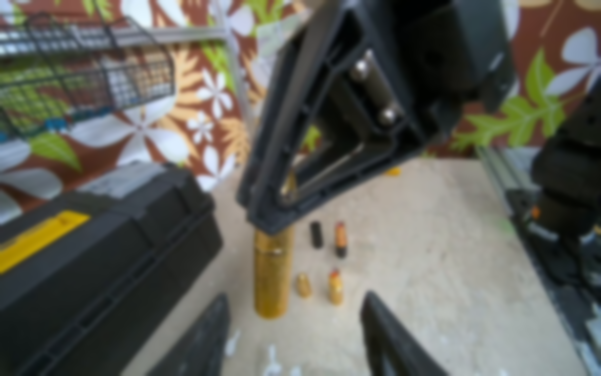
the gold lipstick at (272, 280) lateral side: Left.
